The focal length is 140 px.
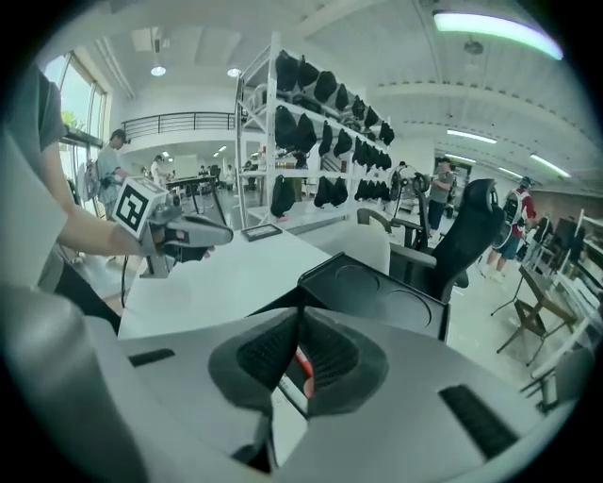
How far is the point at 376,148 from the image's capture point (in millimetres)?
1389

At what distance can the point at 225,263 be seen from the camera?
39.8 cm

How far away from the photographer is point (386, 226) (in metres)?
1.48

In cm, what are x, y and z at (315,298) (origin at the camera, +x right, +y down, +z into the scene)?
(2.2, 9.6, 21.9)

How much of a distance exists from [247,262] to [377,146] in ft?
6.24

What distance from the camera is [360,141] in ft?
3.78

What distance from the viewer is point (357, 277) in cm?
25.6

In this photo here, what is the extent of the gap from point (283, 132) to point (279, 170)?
0.22 metres

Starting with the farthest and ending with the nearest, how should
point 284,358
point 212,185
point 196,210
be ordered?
point 196,210, point 212,185, point 284,358

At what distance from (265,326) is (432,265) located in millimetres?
670

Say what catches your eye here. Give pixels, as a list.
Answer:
- pale pen (290,394)
- red pen (304,359)

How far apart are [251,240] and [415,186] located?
1.30 m

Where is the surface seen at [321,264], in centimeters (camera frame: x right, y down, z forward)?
(4.0, 5.0, 27.4)

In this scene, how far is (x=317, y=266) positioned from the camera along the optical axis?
0.27m

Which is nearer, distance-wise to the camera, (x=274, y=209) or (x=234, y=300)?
(x=234, y=300)

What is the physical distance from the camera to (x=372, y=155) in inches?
52.47

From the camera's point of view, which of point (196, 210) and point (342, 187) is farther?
point (196, 210)

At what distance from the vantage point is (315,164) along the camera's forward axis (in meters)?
1.00
